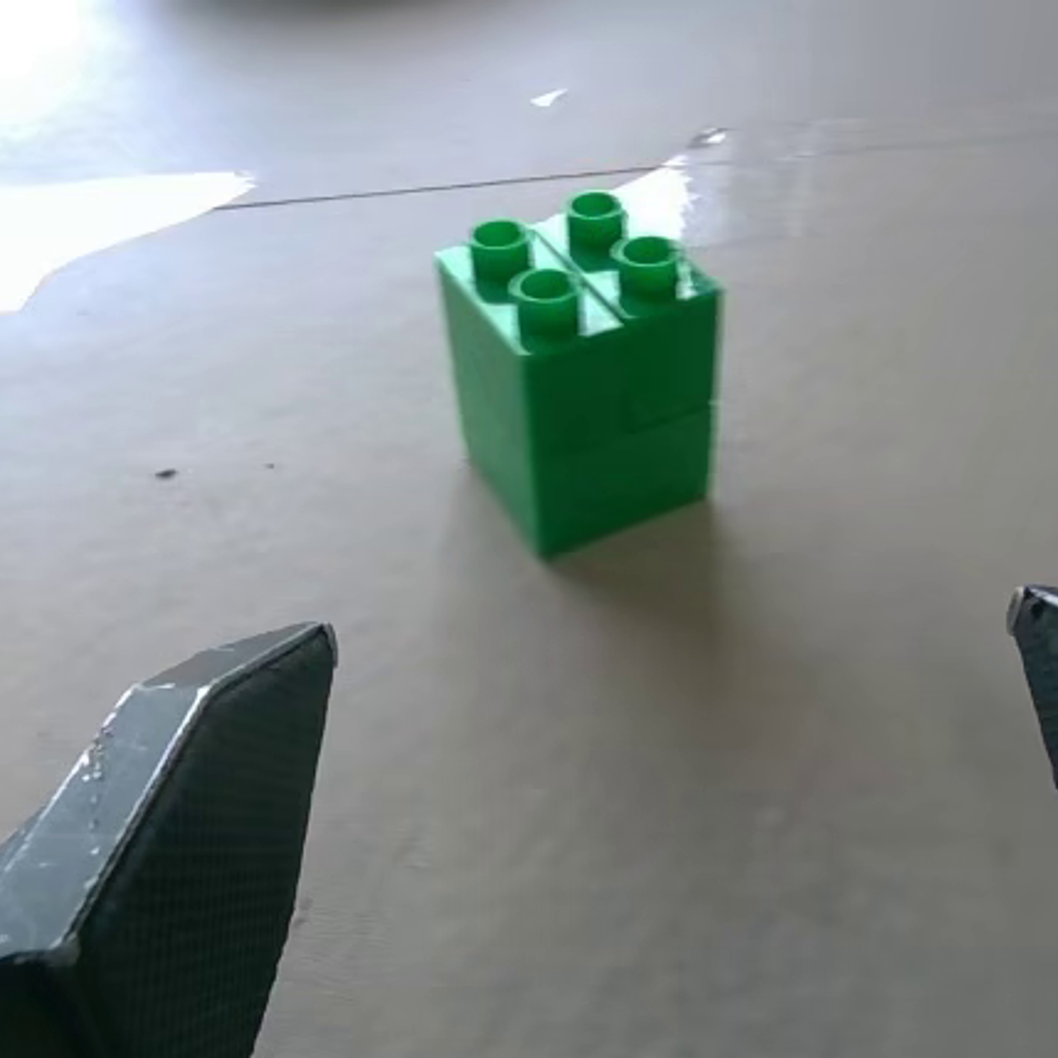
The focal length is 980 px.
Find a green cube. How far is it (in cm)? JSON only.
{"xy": [583, 371], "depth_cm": 14.9}
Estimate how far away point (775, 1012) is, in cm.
11.1
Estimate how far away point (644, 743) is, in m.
0.139
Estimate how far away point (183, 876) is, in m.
0.067
